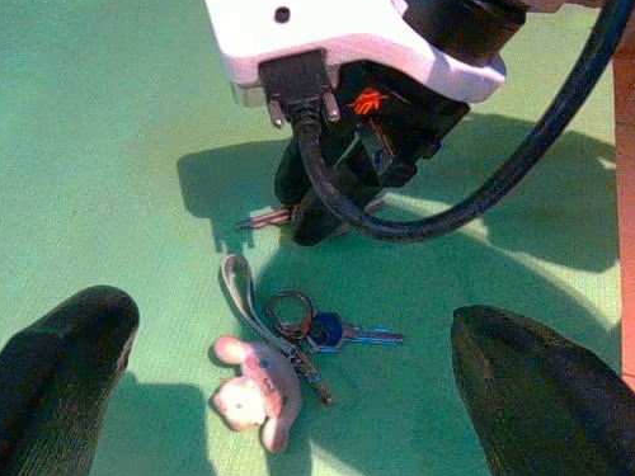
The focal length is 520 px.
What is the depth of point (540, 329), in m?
0.085
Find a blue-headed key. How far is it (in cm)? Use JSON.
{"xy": [328, 334], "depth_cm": 24.1}
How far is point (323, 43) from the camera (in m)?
0.155
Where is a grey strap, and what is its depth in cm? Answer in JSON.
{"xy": [236, 284], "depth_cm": 25.7}
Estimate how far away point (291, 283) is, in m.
0.257
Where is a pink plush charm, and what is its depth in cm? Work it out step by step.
Location: (248, 396)
Edge pixels: (214, 392), (301, 397)
Span in pixels = √((301 - 214)² + (397 - 392)²) = 87 px
True span ≈ 3.7 cm
Depth = focal length × true span / span in pixels = 520 × 3.7 / 87 = 22.1 cm
